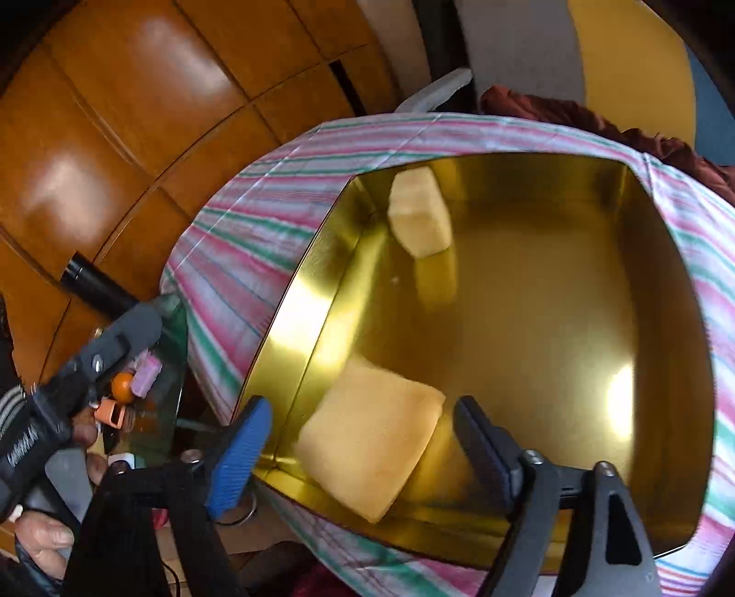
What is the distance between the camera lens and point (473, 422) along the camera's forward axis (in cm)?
9.0

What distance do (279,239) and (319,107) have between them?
0.819 meters

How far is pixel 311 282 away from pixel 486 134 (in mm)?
324

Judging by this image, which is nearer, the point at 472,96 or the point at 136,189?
the point at 136,189

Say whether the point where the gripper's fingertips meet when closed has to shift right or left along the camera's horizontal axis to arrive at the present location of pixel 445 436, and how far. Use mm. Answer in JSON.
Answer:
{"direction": "right", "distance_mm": 49}

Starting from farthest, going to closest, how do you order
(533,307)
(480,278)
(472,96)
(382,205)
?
(472,96) > (382,205) > (480,278) > (533,307)

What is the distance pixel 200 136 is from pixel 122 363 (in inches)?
32.04

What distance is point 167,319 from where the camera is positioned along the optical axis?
15.81 inches

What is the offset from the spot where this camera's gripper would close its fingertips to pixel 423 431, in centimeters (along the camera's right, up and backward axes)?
(3.5, -2.7, -2.2)

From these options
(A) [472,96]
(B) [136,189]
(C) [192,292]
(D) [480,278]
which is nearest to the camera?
(D) [480,278]

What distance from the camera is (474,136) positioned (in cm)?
31.0

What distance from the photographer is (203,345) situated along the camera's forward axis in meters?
0.301

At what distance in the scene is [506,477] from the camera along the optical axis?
0.063 m

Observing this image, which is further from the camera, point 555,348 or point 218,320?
point 218,320

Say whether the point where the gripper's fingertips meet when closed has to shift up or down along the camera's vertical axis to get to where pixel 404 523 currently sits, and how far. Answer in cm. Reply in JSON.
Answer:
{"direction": "down", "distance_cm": 7.5}

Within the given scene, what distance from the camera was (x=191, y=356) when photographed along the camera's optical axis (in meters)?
0.317

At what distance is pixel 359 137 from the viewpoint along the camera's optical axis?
0.450 metres

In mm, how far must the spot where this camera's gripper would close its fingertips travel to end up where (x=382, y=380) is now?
50

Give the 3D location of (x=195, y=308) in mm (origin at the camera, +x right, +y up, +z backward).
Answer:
(-238, 17, -356)

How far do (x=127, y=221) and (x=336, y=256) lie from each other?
26.90 inches

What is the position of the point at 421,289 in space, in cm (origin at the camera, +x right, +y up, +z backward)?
(4.7, 2.5, -21.8)

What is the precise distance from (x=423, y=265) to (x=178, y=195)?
0.740 m

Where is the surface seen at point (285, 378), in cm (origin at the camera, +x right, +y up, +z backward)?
(-5.6, -4.3, -20.1)

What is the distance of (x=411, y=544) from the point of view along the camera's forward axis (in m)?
0.091

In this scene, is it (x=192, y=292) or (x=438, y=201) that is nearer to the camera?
(x=438, y=201)

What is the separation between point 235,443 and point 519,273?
207 mm

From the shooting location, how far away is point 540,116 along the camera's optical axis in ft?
1.017
